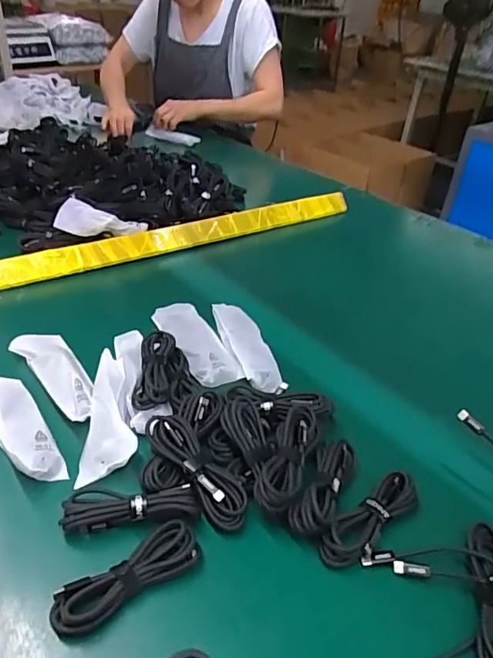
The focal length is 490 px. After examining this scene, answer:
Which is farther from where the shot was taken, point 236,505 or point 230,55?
point 230,55

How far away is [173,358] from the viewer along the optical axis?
54.6 centimetres

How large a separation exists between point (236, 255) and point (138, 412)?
1.449 ft

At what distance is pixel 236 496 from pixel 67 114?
1.326 meters

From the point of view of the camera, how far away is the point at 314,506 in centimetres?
39.2

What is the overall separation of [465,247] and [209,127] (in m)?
0.831

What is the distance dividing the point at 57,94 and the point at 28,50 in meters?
0.453

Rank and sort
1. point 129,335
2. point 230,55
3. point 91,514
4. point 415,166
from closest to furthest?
point 91,514 < point 129,335 < point 230,55 < point 415,166

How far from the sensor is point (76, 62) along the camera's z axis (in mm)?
1846

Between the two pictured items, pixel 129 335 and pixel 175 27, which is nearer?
pixel 129 335

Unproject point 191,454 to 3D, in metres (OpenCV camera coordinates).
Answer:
(-0.048, 0.108, 0.420)

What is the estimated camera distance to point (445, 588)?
1.238ft

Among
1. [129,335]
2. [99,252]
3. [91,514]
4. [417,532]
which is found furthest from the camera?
[99,252]

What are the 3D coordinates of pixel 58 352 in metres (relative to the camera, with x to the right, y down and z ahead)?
(-0.205, 0.025, 0.526)

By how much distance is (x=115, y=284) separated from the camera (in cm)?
76.1

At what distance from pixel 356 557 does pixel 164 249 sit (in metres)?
0.561

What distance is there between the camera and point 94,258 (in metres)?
0.741

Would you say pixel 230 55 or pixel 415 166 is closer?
pixel 230 55

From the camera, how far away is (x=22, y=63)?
5.575 ft

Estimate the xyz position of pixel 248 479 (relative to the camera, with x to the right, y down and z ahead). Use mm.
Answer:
(1, 129, 422)

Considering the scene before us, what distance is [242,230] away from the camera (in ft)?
2.876

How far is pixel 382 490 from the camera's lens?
434 mm

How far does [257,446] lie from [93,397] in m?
0.176
